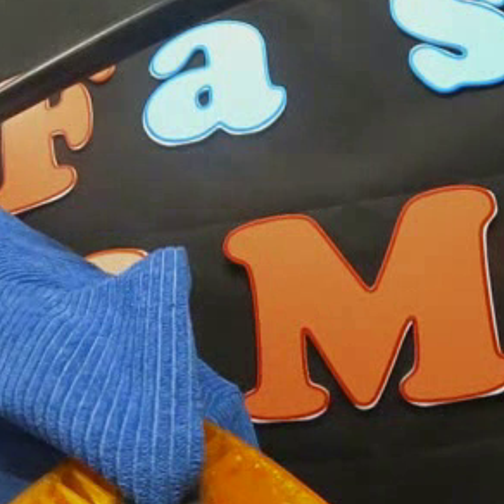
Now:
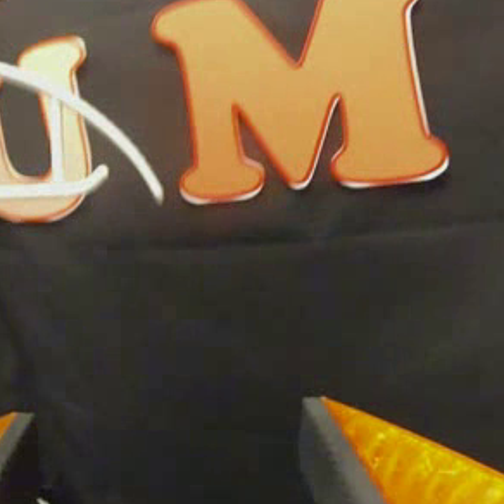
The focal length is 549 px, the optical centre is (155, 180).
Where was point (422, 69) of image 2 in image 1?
[495, 287]
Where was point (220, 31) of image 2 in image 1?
[293, 253]
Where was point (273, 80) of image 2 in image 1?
[345, 303]
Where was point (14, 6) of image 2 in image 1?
[79, 206]
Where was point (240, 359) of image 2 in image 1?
out of view
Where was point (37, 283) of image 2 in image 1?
hidden
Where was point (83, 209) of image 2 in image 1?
hidden
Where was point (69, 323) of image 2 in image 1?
out of view
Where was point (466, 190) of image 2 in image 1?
out of view
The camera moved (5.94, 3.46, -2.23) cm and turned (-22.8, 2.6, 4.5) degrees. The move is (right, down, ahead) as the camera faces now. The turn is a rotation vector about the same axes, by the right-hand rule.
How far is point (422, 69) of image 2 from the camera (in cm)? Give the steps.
Same point in image 1: (495, 287)
Lens distortion: too large to triangulate
Depth ≈ 61.9 cm
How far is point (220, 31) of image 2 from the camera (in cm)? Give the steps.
Same point in image 1: (293, 253)
Lens distortion: too large to triangulate
Depth ≈ 72.2 cm
